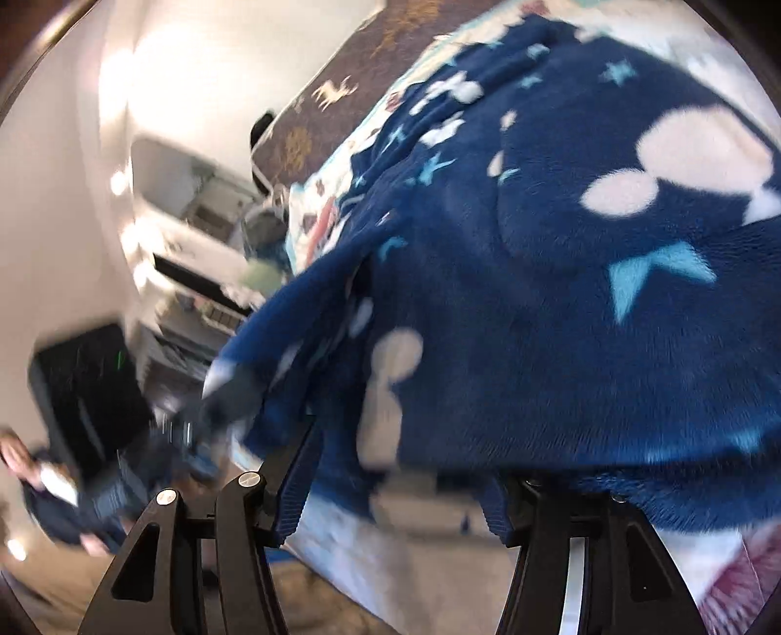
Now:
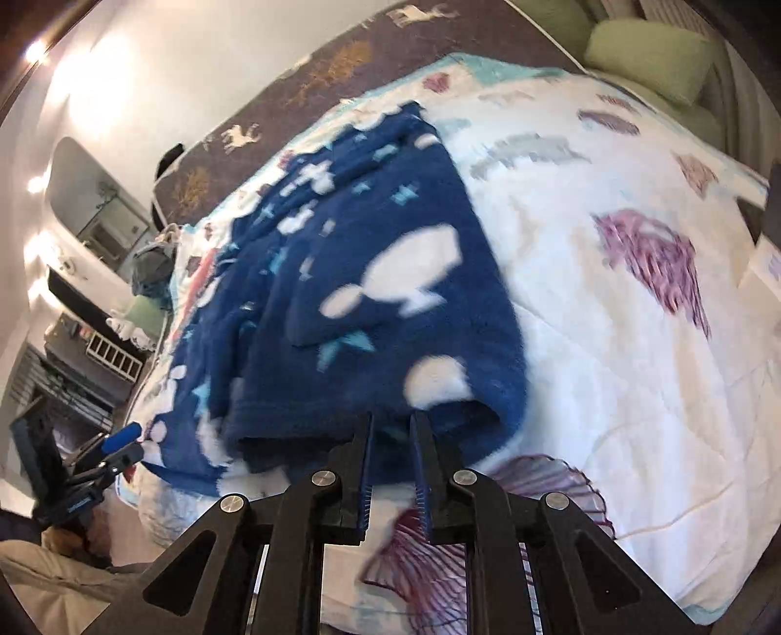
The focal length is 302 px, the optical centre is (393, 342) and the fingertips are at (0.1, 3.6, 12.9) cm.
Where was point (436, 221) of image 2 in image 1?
[695, 99]
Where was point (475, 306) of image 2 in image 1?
out of view
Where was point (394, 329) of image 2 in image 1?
[744, 245]
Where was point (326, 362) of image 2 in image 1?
[631, 302]
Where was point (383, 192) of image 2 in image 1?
[573, 78]
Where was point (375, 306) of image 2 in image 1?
[693, 203]
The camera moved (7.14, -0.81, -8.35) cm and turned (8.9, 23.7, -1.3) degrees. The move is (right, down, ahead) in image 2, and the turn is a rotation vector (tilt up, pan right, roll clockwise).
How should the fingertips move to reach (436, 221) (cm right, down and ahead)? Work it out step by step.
In image 1: (695, 99)
Lens distortion: too large to triangulate
Depth by eye: about 18.4 cm
Right of the camera: about 2.8 cm
Down from the camera: about -7.9 cm
Offset = (right, down, depth) - fingertips = (2.8, -7.9, 18.4) - (0.1, 3.6, 12.9) = (2.7, -11.5, 5.5) cm
Between the fingers? no
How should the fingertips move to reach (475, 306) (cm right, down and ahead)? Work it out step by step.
In image 1: out of view, so can't triangulate
Depth by eye: about 13.4 cm
Right of the camera: about 3.8 cm
Down from the camera: about -1.6 cm
Offset = (right, down, depth) - fingertips = (3.8, -1.6, 13.4) - (0.1, 3.6, 12.9) = (3.7, -5.2, 0.5) cm
Between the fingers? no
